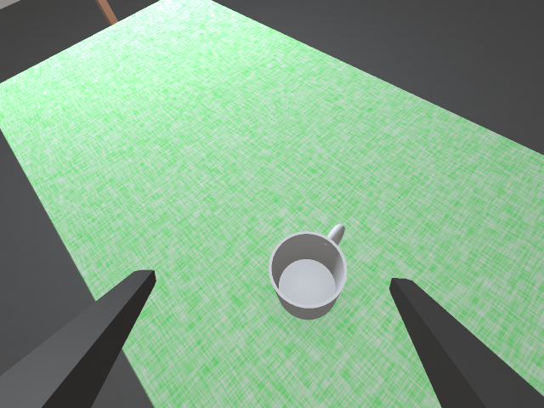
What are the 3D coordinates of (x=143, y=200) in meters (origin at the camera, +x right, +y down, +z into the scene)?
(-0.214, -0.006, 0.449)

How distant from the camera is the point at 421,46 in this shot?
187.8cm

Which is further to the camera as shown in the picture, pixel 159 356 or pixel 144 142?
pixel 144 142

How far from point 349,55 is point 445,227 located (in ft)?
6.256

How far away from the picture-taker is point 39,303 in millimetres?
1255

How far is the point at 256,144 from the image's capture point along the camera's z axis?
1.584ft

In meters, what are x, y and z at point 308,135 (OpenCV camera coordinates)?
(0.066, -0.121, 0.479)

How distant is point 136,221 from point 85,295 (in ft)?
3.669

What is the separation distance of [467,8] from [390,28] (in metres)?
0.612

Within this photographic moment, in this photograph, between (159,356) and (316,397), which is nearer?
(316,397)

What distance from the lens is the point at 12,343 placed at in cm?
117.9

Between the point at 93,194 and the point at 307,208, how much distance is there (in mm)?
365

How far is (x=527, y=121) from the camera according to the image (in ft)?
4.818

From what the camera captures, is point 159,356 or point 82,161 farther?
point 82,161

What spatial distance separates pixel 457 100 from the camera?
1595mm

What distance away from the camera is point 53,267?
4.399ft

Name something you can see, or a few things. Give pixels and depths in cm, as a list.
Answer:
- mug (308, 272): 35.7 cm

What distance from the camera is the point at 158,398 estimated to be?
309mm
